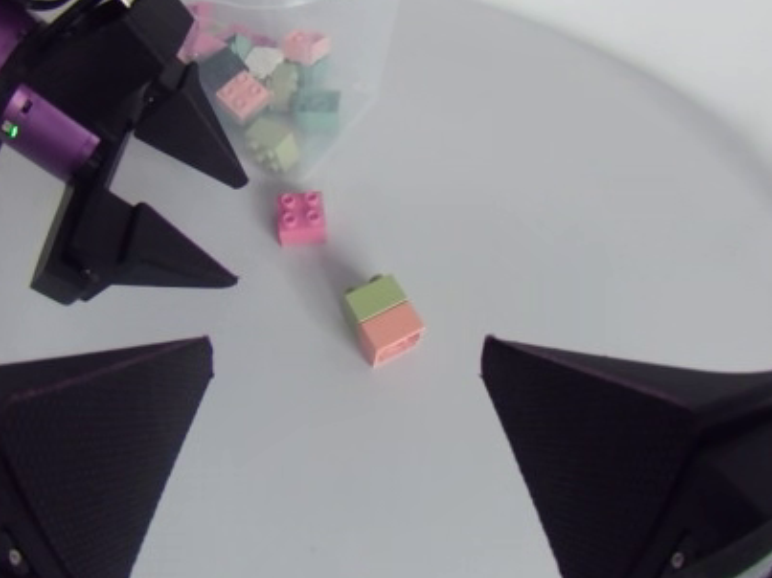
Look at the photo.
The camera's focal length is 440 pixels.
Prompt: gripper aperture needed for the red brick located at (299, 217)?
Response: 32 millimetres.

